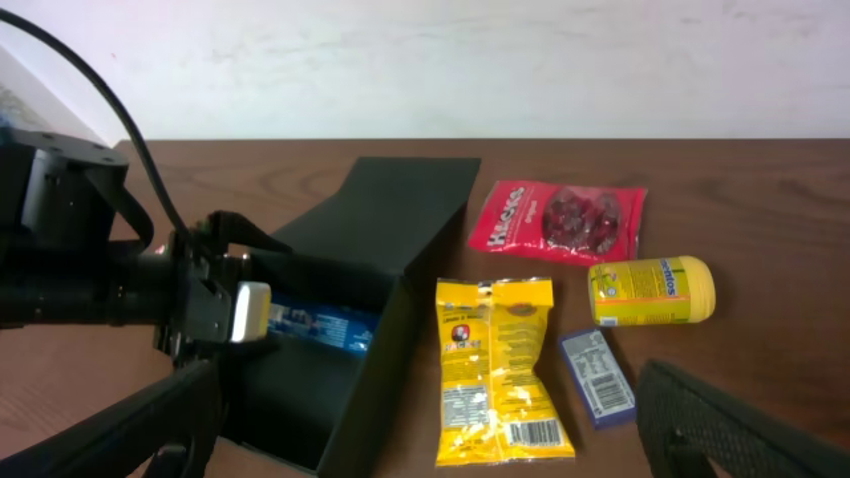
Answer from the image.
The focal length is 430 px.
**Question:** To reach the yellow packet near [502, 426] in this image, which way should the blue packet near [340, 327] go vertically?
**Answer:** Down

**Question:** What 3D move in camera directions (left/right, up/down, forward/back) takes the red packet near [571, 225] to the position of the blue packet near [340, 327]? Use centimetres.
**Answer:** Left: 23.6 cm, then down: 10.4 cm, then back: 0.5 cm

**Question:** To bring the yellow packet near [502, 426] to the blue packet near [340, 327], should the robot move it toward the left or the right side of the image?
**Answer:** Left

